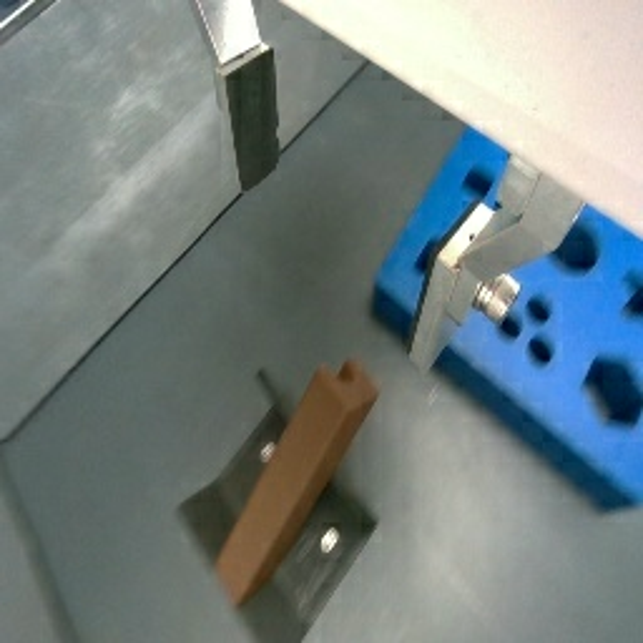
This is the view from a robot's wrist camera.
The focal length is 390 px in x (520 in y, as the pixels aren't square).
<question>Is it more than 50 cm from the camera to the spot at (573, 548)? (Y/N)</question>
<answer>N.</answer>
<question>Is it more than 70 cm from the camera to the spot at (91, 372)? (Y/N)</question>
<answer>N.</answer>
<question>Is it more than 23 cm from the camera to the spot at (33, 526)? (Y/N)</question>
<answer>Y.</answer>
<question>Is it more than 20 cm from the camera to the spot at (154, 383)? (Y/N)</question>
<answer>Y.</answer>
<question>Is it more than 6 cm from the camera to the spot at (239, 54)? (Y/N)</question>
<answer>Y.</answer>
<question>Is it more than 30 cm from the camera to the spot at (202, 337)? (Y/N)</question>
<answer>Y.</answer>
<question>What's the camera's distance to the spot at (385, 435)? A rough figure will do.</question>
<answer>35 cm.</answer>
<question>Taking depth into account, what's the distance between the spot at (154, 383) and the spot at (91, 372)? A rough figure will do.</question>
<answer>7 cm.</answer>
